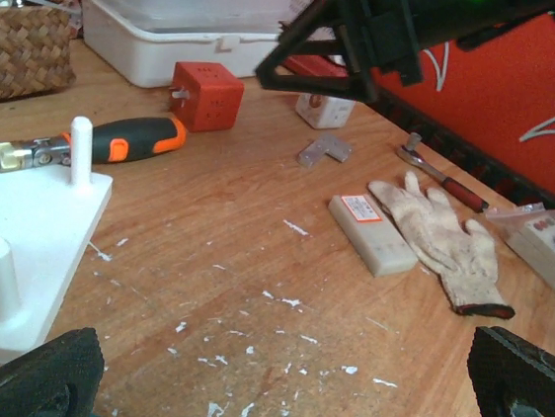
Q: Give the depth of the point at (525,281) relative to the camera. Answer in inches. Round it.
A: 17 inches
Q: I'd like the distance from the camera to the plate seen at (23,235). Answer in inches. Round it.
A: 10 inches
Q: Is it the case that the point at (524,372) is closer to the camera than the point at (156,324)? Yes or no?
A: yes
Q: Straight-line distance, the point at (358,270) to the plate seen at (23,235) (inches)? Round it.
A: 11 inches
